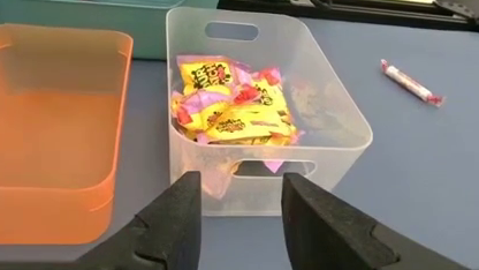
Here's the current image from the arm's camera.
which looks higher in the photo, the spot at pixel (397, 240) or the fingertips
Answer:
The fingertips
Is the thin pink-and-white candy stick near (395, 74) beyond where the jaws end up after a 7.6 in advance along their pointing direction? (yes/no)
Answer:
Yes
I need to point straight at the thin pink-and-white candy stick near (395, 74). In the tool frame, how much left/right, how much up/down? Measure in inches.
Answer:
8.8 in right, then 2.2 in down
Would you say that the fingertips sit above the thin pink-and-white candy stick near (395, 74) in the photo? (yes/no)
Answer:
No
